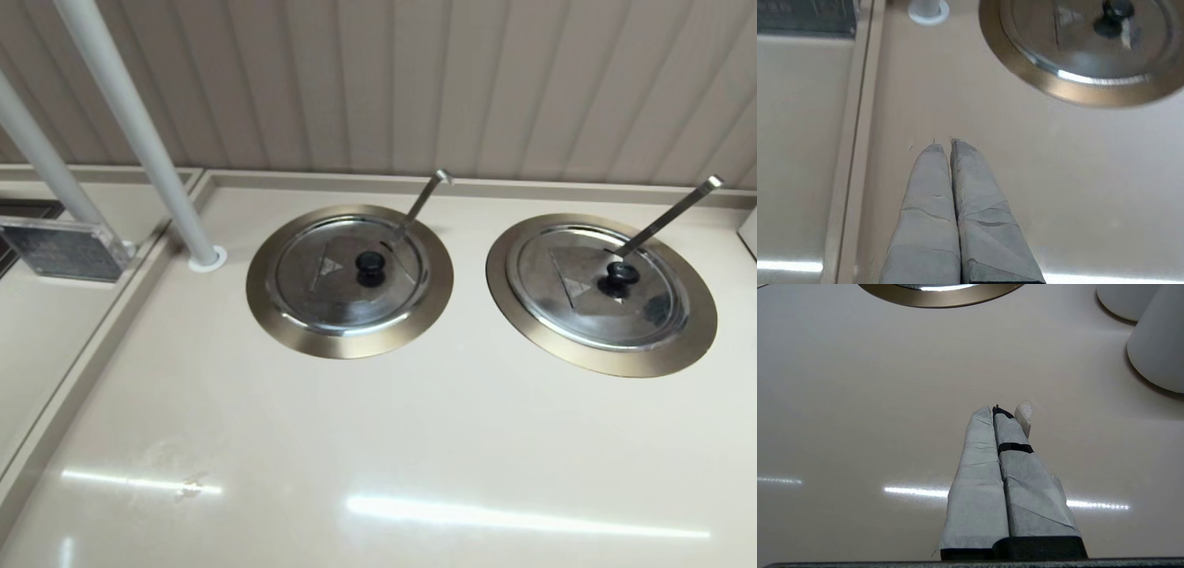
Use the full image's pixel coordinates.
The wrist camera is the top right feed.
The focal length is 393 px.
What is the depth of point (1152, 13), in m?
0.542
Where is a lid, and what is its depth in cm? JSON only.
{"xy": [1069, 24], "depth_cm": 53.3}
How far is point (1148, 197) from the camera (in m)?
0.421
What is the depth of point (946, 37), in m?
0.535
